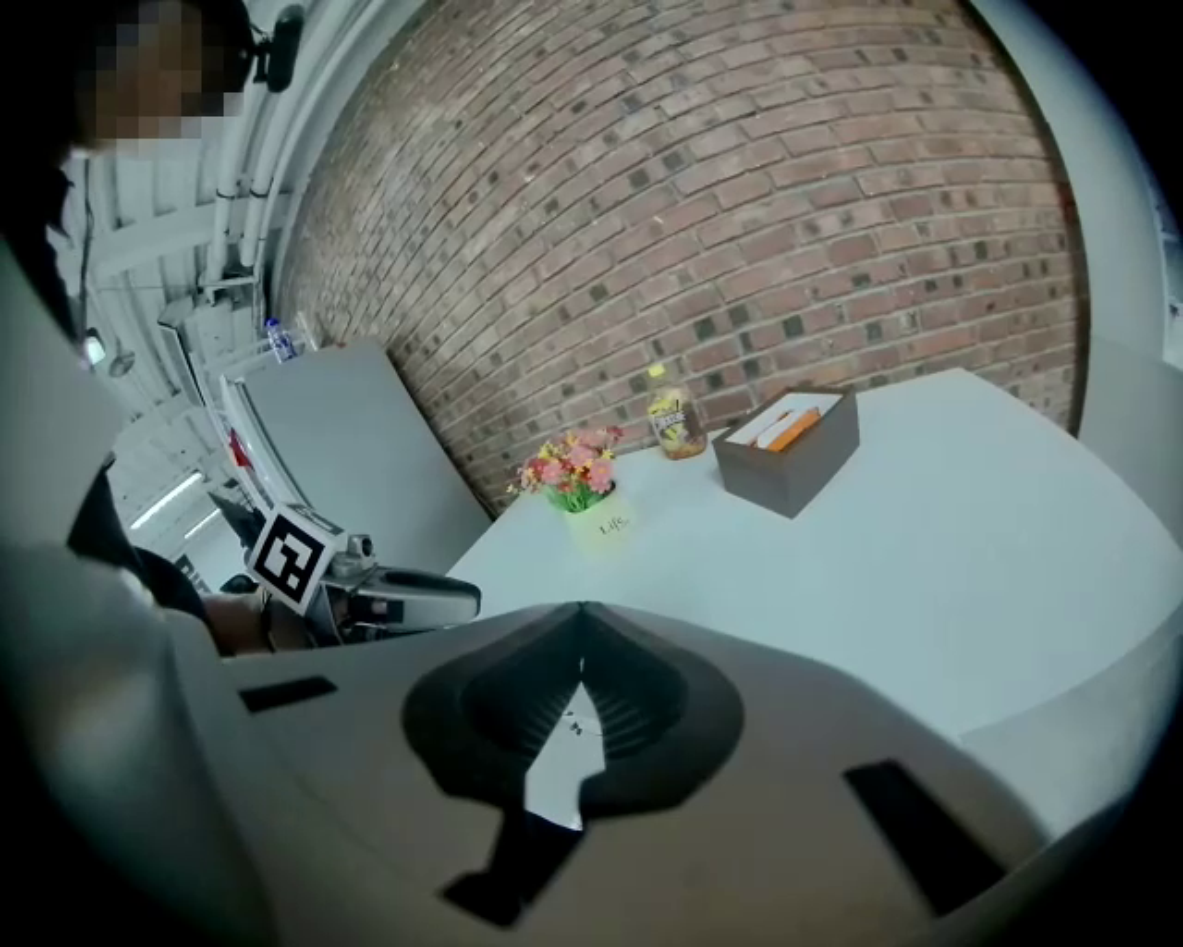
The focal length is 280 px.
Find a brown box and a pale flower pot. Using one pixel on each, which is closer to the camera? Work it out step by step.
Brown box: at (782, 481), depth: about 29.5 cm
Pale flower pot: at (601, 528), depth: about 43.5 cm
Comparison: 29.5 < 43.5
Closer: brown box
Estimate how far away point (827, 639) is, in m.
0.178
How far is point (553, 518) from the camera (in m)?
0.633
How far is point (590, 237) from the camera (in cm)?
51.8
